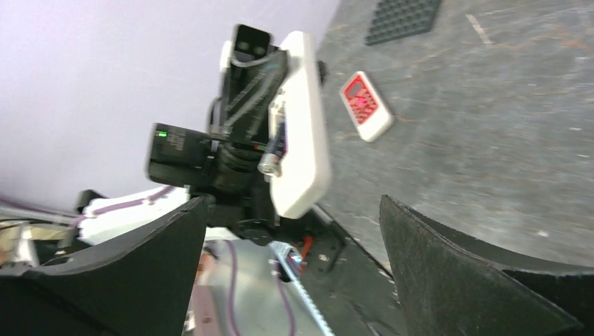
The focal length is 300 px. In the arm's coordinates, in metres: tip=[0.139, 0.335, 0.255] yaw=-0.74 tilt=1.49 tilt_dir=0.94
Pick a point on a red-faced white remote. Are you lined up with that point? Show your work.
Red-faced white remote: at (372, 118)
Going straight down, the gripper lands at: (504, 271)
Error right in the image: about -0.096 m
Error up in the image: about 0.237 m
Image right, in the arm's axes = (cos(yaw), sin(yaw)) = (cos(-0.74), sin(-0.74)) = (0.738, -0.674)
Image up, in the arm's axes = (-sin(yaw), cos(yaw)) = (0.674, 0.738)
Move = error right * image right + error up * image up = -0.096 * (0.738, -0.674) + 0.237 * (0.674, 0.738) = (0.089, 0.240) m
Target = tip + move = (0.139, 0.335) + (0.089, 0.240) = (0.228, 0.575) m
Distance to move = sqrt(0.089^2 + 0.240^2) = 0.256 m
Lined up (within 0.02 m)? 0.256 >= 0.02, so no
